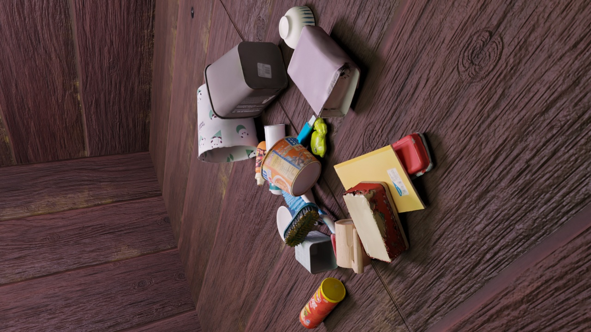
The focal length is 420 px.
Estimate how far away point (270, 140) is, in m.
1.322
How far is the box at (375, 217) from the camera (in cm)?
90.8
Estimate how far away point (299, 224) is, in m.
1.135
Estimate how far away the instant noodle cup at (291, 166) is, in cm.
118.3
